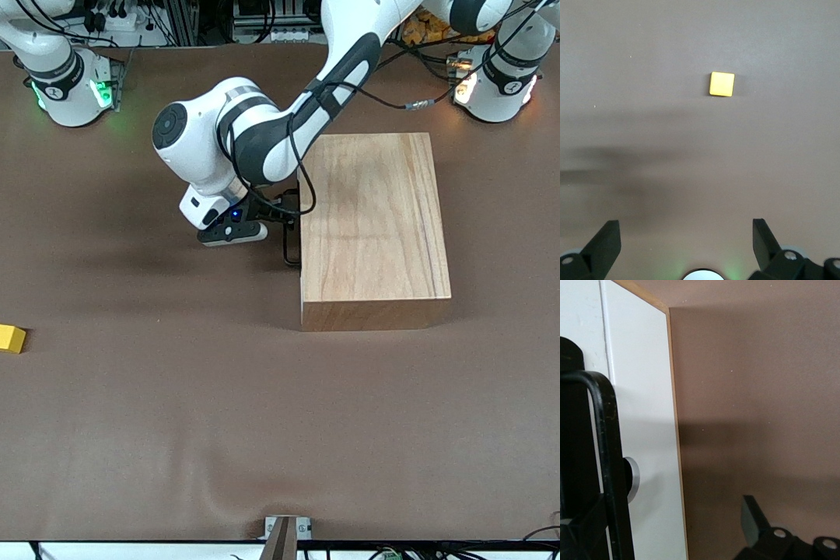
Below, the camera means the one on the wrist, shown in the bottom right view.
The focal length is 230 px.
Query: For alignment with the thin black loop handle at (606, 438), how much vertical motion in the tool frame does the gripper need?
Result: Up 0.057m
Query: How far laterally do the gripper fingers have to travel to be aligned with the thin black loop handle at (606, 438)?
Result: Left 0.035m
